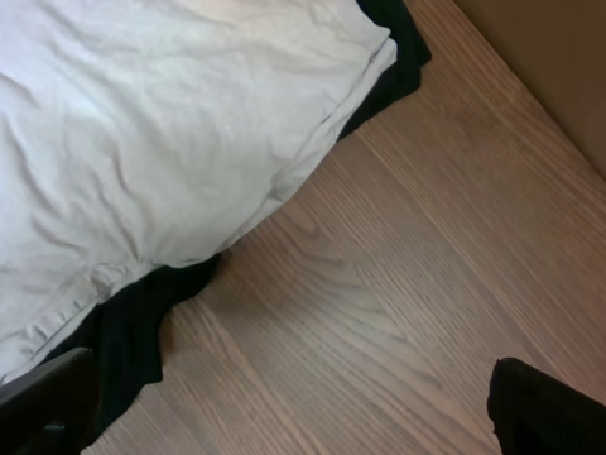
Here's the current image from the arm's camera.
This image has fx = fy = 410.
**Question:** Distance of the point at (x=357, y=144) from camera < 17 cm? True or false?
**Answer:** False.

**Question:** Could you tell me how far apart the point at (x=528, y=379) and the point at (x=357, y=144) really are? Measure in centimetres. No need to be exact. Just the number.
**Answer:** 33

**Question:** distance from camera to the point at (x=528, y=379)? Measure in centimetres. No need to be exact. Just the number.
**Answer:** 8

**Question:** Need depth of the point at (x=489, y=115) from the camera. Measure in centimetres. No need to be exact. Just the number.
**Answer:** 41

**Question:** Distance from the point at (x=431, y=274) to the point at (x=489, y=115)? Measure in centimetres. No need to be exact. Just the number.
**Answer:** 17

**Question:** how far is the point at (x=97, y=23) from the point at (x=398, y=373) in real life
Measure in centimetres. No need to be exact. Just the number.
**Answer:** 40

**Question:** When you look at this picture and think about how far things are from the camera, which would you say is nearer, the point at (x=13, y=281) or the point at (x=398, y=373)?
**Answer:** point at (x=13, y=281)

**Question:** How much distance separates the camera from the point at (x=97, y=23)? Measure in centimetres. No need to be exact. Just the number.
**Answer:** 33

